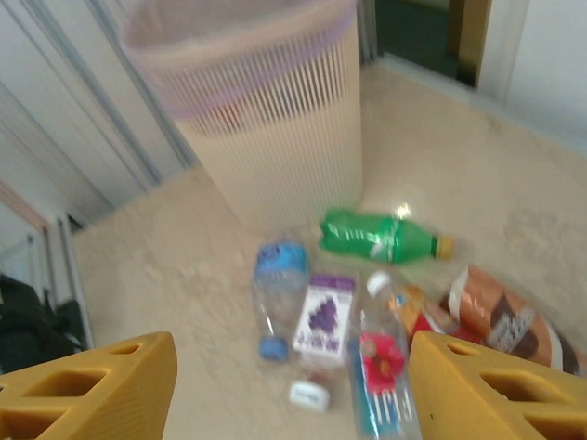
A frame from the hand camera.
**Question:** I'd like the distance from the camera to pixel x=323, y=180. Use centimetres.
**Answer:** Somewhere near 46.5 cm.

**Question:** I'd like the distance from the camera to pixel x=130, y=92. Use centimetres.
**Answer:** Somewhere near 63.7 cm.

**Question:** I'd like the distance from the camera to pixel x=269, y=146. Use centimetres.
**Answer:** Somewhere near 39.6 cm.

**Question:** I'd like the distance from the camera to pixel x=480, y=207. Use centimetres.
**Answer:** Somewhere near 49.8 cm.

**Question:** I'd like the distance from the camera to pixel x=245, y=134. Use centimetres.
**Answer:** Somewhere near 38.1 cm.

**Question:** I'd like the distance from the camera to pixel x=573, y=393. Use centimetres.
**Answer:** Somewhere near 6.3 cm.

